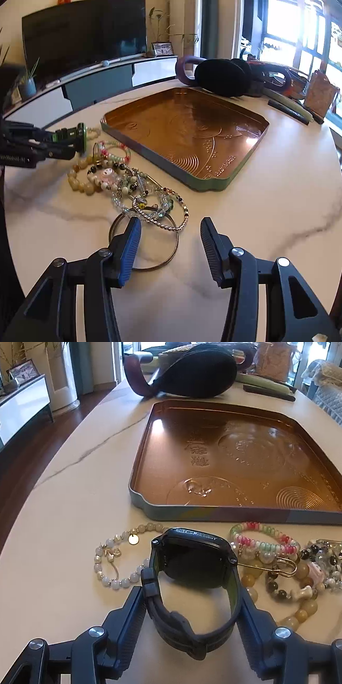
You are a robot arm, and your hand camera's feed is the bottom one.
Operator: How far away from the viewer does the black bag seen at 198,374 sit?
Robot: ~32.2 centimeters
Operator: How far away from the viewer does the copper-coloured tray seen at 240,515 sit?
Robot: ~17.1 centimeters
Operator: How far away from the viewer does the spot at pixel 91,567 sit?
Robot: ~15.1 centimeters
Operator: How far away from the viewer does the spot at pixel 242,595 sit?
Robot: ~9.5 centimeters
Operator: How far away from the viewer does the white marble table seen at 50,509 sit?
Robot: ~19.3 centimeters
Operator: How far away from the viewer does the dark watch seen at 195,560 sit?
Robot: ~12.0 centimeters
